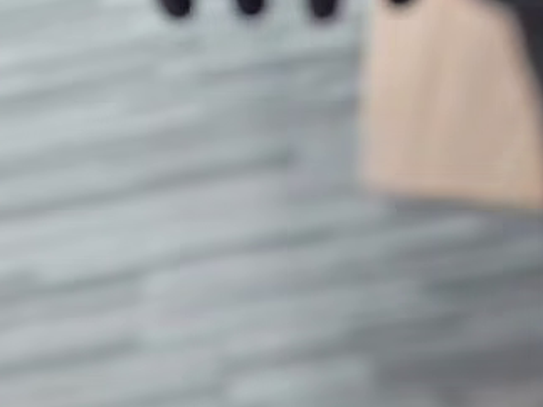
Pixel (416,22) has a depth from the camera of 374 millimetres.
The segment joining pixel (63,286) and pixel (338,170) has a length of 317 millimetres.
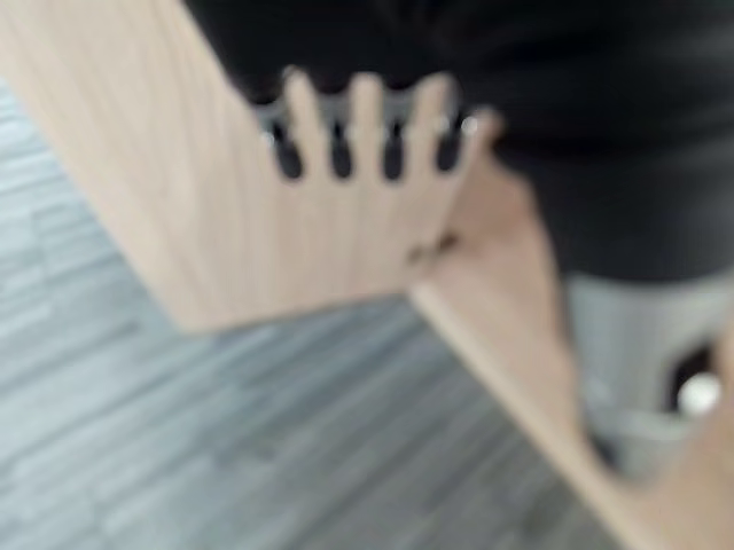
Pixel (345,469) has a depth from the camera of 440 millimetres.
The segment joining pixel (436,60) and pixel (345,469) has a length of 451 millimetres.
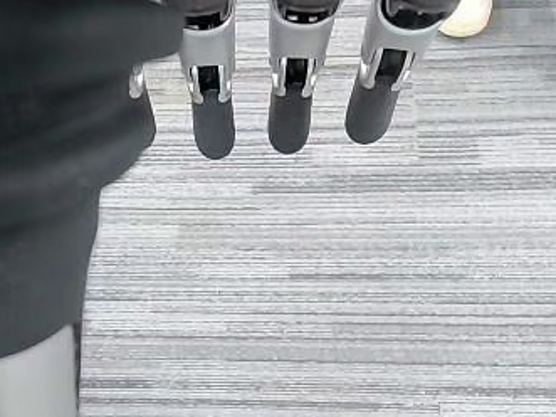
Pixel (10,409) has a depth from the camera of 58 millimetres.
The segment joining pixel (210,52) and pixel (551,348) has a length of 540 millimetres.
